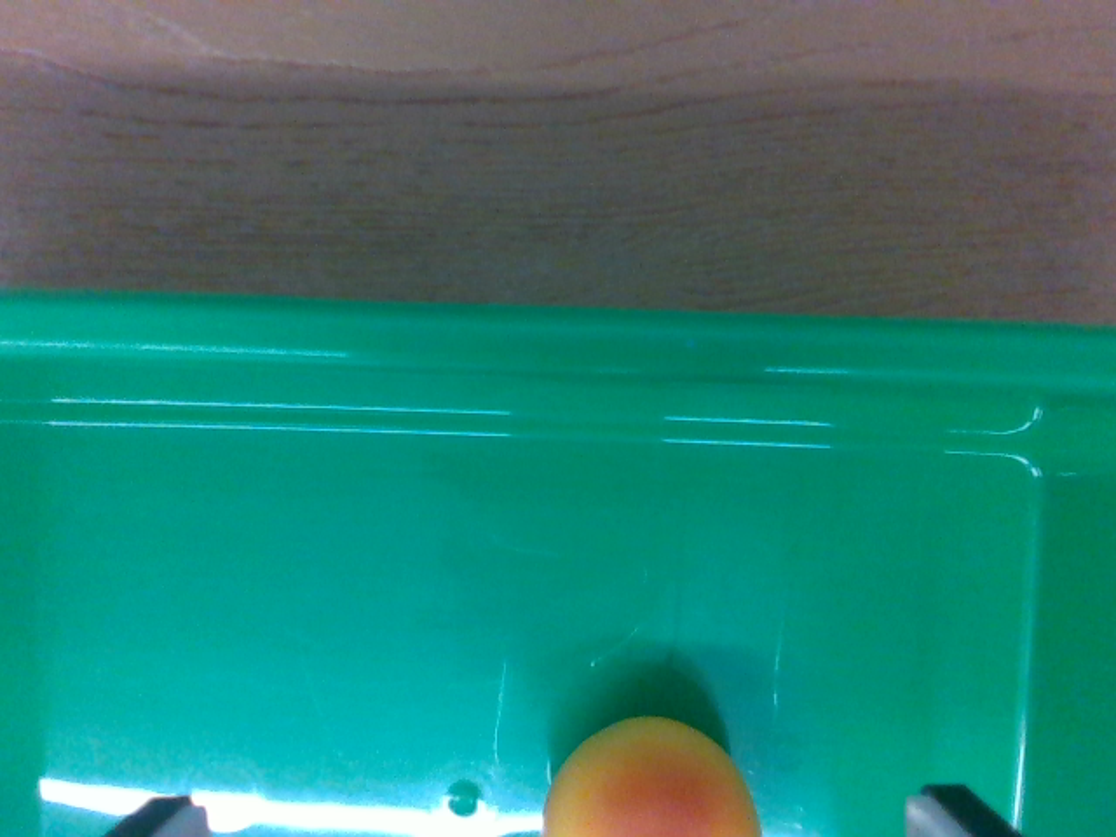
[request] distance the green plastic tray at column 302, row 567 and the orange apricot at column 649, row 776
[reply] 123 millimeters
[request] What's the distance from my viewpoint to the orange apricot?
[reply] It's roughly 292 millimeters from the lens.
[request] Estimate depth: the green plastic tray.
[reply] Depth: 331 millimeters.
